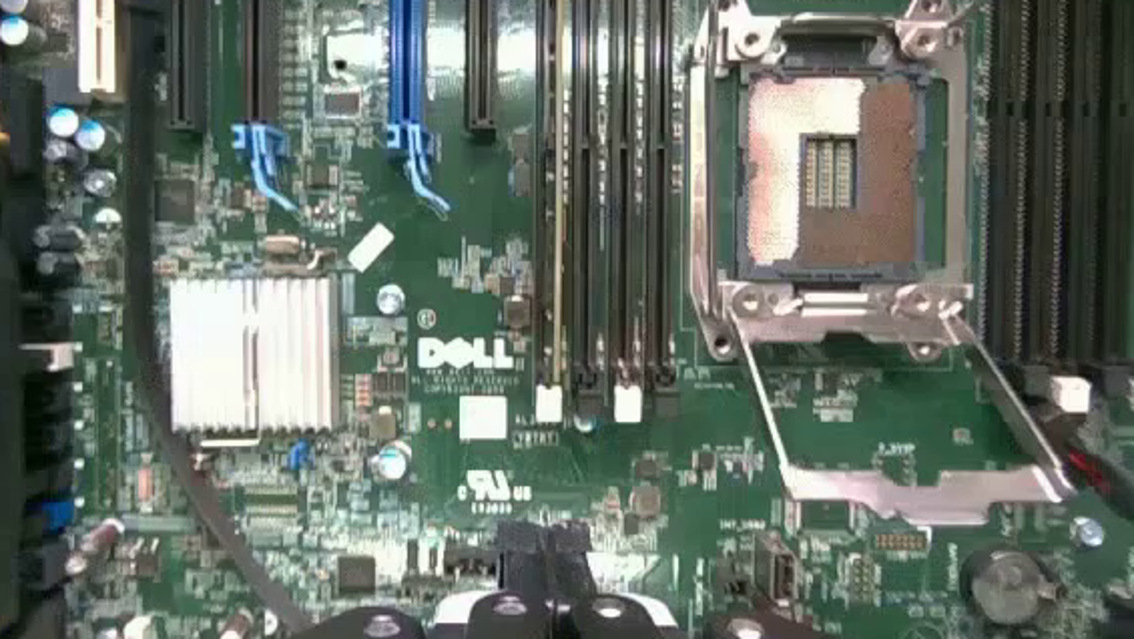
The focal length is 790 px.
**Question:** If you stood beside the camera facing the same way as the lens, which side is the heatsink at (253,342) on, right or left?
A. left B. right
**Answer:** A

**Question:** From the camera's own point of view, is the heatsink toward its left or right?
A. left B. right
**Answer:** A

